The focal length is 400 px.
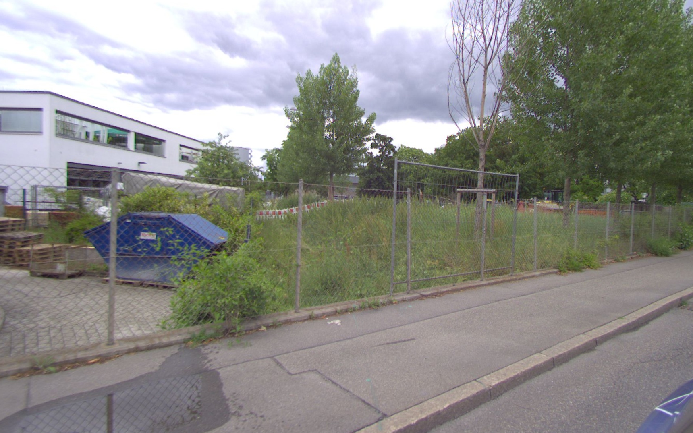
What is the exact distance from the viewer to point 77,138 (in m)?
24.7

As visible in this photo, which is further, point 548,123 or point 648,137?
point 548,123

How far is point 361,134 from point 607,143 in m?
15.1

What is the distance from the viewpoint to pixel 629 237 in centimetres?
1269

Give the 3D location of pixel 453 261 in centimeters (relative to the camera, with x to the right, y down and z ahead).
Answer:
(273, 110, 1023)

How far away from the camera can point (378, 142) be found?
64.1 meters

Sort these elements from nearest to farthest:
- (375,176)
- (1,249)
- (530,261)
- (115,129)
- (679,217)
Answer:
(530,261), (1,249), (679,217), (115,129), (375,176)

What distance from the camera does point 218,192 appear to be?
17.9m

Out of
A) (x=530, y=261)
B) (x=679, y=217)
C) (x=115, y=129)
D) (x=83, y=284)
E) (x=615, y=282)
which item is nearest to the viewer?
(x=615, y=282)

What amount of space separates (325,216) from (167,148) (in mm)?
22561

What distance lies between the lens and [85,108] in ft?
82.6

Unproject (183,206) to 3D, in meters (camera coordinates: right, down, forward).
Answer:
(-6.47, -0.36, 15.82)

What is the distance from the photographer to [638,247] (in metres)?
13.0

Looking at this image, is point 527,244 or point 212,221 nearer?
point 527,244

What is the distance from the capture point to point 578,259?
9.62 m

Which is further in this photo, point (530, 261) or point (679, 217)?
point (679, 217)

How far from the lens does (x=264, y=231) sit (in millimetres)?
18303

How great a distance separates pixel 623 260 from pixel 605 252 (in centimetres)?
56

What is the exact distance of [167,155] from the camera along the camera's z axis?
35.1 meters

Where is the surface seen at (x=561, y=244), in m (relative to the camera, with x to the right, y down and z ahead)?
(5.18, 0.65, 9.65)

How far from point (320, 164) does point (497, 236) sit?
16029mm

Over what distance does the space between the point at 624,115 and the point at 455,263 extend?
8511 millimetres

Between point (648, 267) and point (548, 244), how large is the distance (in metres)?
2.98
